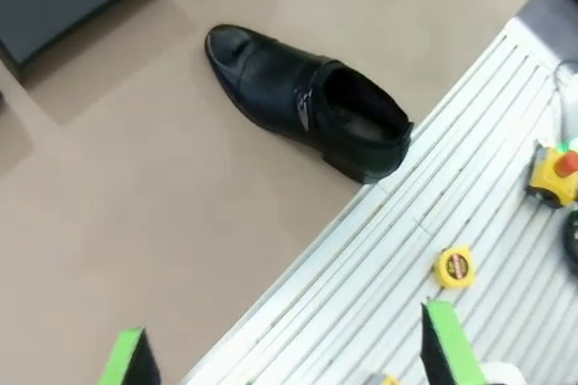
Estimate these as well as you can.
**Question:** Which would turn out longer in real life, the shoe at <303, 96> or the tape measure at <455, 266>?
**Answer:** the shoe

**Question:** Measured against the shoe at <303, 96>, does the tape measure at <455, 266> sit left or right in the frame?
**Answer:** right

**Question:** Toward the tape measure at <455, 266>, does the shoe at <303, 96> need to move up or down in the image?
**Answer:** down

